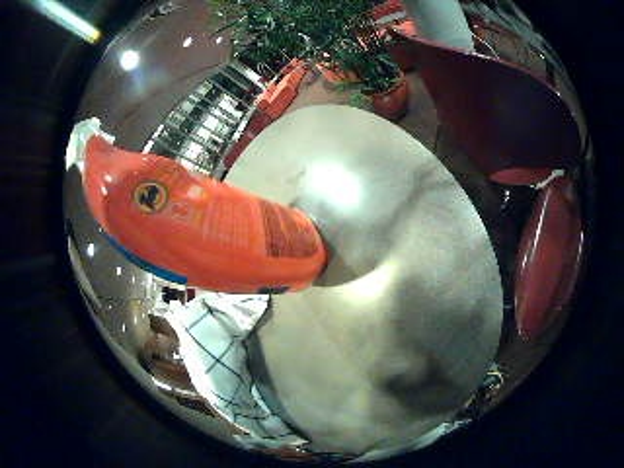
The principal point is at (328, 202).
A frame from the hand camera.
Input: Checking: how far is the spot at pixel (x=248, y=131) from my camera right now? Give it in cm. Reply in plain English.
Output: The camera is 78.5 cm from the spot at pixel (x=248, y=131).
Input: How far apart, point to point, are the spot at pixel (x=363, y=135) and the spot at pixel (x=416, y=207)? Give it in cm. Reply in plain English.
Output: 9.8 cm
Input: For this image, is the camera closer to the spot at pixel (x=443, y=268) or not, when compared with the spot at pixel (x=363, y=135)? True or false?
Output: true
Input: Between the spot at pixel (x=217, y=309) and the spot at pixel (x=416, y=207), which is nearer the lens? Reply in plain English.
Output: The spot at pixel (x=416, y=207) sits closer.
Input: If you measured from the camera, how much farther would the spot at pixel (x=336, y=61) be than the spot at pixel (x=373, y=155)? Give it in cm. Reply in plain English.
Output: Roughly 66.8 cm farther from the camera.
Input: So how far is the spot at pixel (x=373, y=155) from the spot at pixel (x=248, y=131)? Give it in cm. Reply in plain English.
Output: Around 92.5 cm, point to point.
